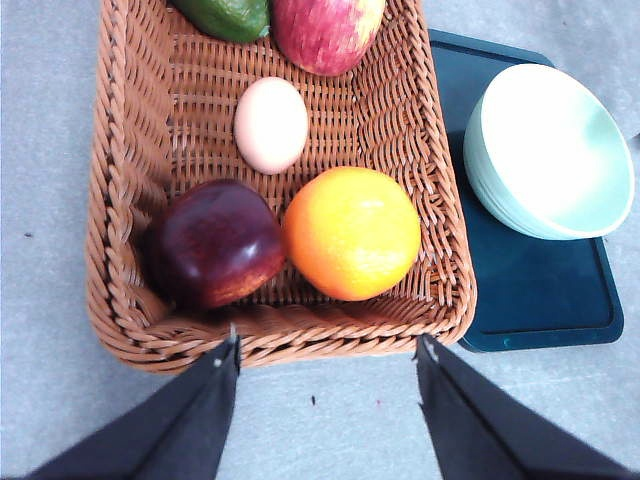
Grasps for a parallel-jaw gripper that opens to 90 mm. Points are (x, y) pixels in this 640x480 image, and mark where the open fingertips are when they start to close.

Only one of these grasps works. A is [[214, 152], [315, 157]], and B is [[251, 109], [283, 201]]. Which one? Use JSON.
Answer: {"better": "A", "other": "finger_hits_object"}

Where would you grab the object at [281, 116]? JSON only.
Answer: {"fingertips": [[214, 133], [312, 140]]}

